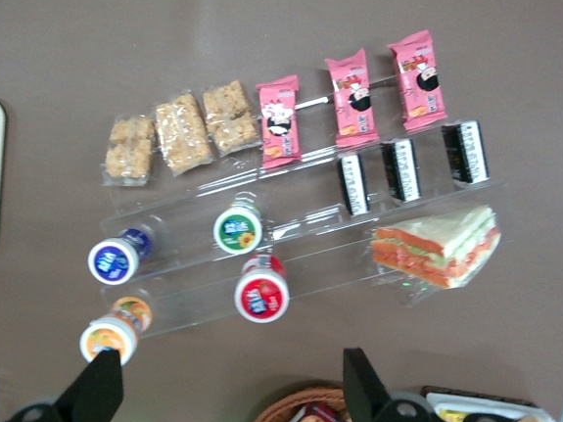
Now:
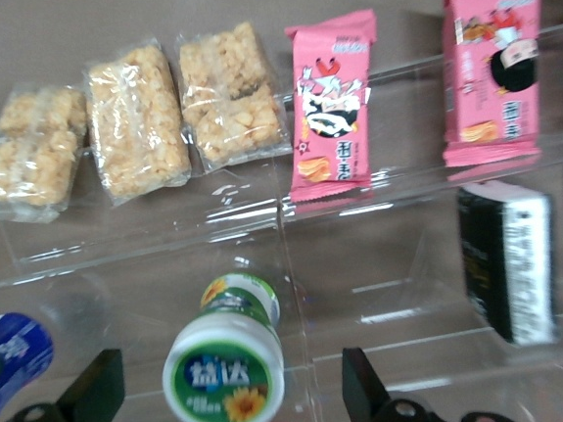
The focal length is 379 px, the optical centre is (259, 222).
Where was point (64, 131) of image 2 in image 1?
[145, 139]
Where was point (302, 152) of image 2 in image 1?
[267, 143]
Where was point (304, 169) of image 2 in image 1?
[268, 152]
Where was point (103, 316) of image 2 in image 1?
[164, 242]
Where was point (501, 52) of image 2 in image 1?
[353, 94]
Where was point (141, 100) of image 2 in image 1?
[185, 122]
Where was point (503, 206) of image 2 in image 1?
[341, 159]
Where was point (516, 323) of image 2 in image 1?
[353, 206]
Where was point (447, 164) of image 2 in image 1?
[338, 146]
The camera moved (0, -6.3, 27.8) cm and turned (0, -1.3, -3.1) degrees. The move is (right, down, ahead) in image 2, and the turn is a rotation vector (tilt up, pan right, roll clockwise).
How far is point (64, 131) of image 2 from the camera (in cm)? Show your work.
Same point in image 1: (145, 139)
Lens distortion: small
Without the rotation = (145, 139) rotated by (0, 1.3, 3.1) degrees = (159, 134)
Shift in x = 159 - 64 = 95 px
Pixels from centre = 159 - 259 = -100 px
Depth = (focal length * move right - pixels from centre * move ahead) / shift = (379 * 0 - (-100) * 27.8) / 95 = (0 - (-2780)) / 95 = 2780 / 95 = 29.3 cm
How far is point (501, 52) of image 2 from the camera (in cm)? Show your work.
Same point in image 1: (353, 94)
Lens distortion: small
Without the rotation = (353, 94) rotated by (0, 1.3, 3.1) degrees = (369, 99)
Shift in x = 369 - 501 = -132 px
Pixels from centre = 369 - 259 = 110 px
Depth = (focal length * move right - pixels from centre * move ahead) / shift = (379 * 0 - 110 * 27.8) / (-132) = (0 - 3058) / (-132) = -3058 / (-132) = 23.2 cm
